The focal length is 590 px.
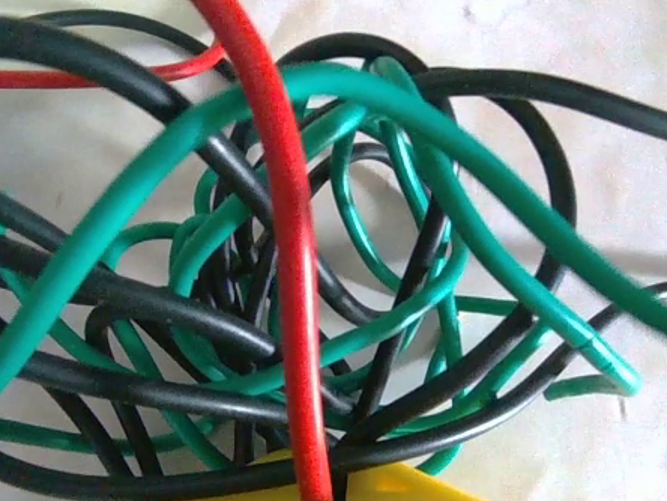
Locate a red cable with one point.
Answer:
[278, 205]

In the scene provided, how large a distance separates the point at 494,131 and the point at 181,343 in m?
0.084

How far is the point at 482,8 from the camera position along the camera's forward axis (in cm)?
14.4

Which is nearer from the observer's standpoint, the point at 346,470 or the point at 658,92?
the point at 346,470

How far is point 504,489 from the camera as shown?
0.107 metres

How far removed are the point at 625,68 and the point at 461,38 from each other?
0.040 metres

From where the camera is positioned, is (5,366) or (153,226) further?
(153,226)

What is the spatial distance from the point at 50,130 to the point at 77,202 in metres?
0.018

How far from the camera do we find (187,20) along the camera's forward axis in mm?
134

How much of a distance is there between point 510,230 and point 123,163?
3.20 inches

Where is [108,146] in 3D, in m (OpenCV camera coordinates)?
(-0.046, -0.021, 0.122)

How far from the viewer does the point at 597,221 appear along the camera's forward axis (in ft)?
0.419

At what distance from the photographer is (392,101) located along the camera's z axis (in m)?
0.060

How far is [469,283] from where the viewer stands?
119 mm

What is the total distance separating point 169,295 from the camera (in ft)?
0.208

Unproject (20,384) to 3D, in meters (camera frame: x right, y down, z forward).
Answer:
(-0.057, 0.024, 0.105)

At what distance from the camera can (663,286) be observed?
124 millimetres

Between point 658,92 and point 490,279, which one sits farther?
point 658,92
